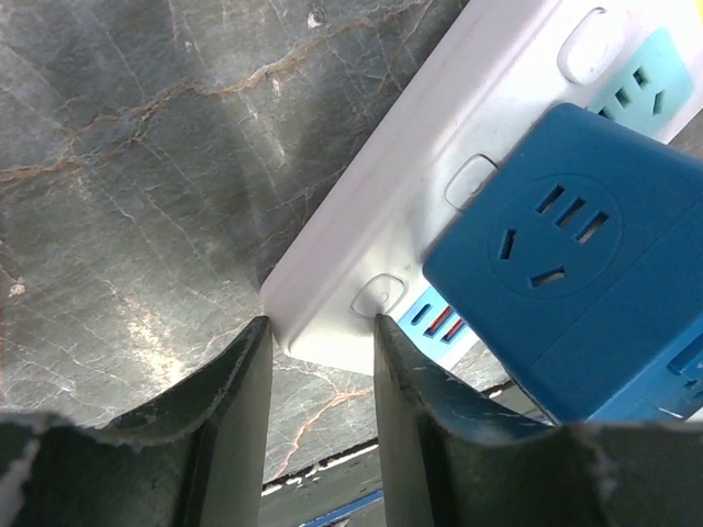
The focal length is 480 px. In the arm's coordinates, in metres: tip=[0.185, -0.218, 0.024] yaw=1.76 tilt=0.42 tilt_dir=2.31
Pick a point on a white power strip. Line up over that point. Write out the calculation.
White power strip: pixel (527, 55)
Spot straight below the gripper: (321, 324)
Error right in the picture ≈ 0.050 m
Error up in the picture ≈ 0.077 m
Picture right, in the arm's axes = (cos(yaw), sin(yaw)) = (cos(1.76), sin(1.76)) = (-0.188, 0.982)
Picture up, in the arm's axes = (-sin(yaw), cos(yaw)) = (-0.982, -0.188)
Move = error right × picture right + error up × picture up = 0.050 × (-0.188, 0.982) + 0.077 × (-0.982, -0.188) = (-0.085, 0.035) m
New position = tip + move = (0.185, -0.218) + (-0.085, 0.035) = (0.100, -0.183) m
Length of the move = √((-0.085)² + 0.035²) = 0.092 m
Already lined up (within 0.02 m)? 0.092 ≥ 0.02, so no
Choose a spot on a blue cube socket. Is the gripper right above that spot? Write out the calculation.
Blue cube socket: pixel (605, 264)
Spot straight below the gripper: (321, 324)
Error right in the picture ≈ 0.048 m
Error up in the picture ≈ 0.044 m
Picture right, in the arm's axes = (cos(yaw), sin(yaw)) = (cos(1.76), sin(1.76)) = (-0.188, 0.982)
Picture up, in the arm's axes = (-sin(yaw), cos(yaw)) = (-0.982, -0.188)
Move = error right × picture right + error up × picture up = 0.048 × (-0.188, 0.982) + 0.044 × (-0.982, -0.188) = (-0.052, 0.039) m
New position = tip + move = (0.185, -0.218) + (-0.052, 0.039) = (0.133, -0.179) m
Length of the move = √((-0.052)² + 0.039²) = 0.065 m
Lined up (within 0.02 m)? 0.065 ≥ 0.02, so no
